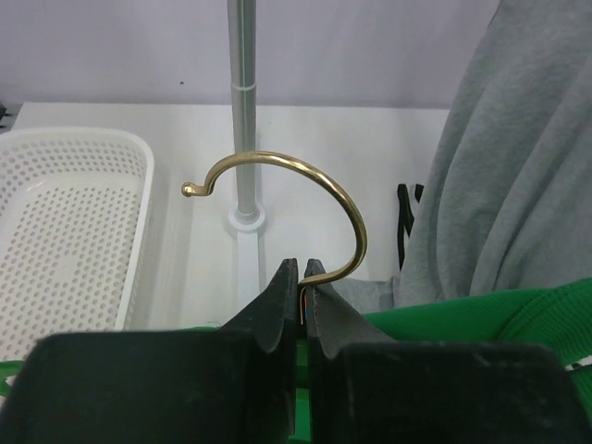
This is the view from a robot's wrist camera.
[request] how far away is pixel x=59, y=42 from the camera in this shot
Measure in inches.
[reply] 22.1
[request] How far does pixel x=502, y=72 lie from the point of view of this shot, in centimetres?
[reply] 32.3
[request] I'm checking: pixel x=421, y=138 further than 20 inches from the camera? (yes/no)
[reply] Yes
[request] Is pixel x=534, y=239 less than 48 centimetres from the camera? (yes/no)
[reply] Yes
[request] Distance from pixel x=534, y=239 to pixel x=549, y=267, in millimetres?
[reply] 31
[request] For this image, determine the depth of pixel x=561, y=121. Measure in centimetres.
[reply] 28.4
